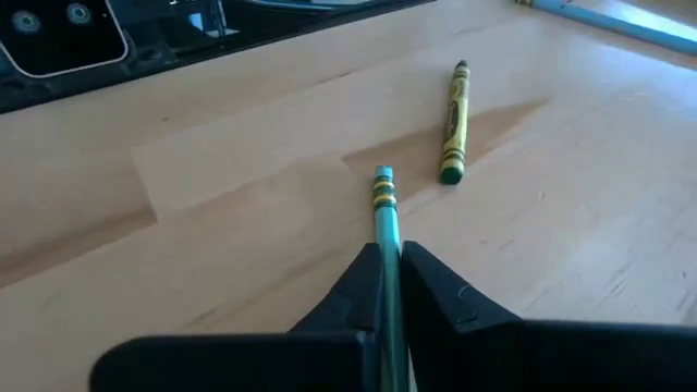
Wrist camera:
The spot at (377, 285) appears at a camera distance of 8 centimeters.
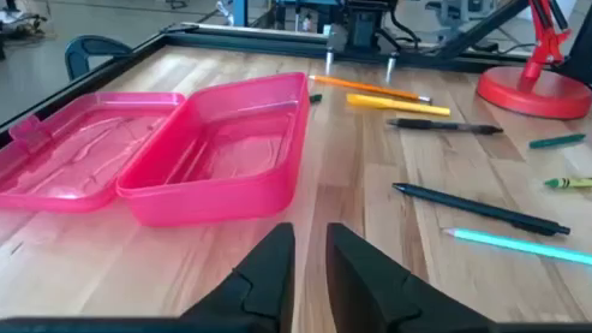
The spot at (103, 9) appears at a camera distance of 447 centimeters.
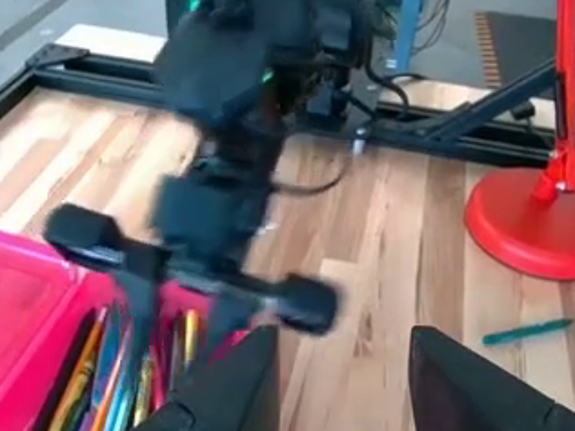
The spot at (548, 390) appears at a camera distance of 45 centimeters.
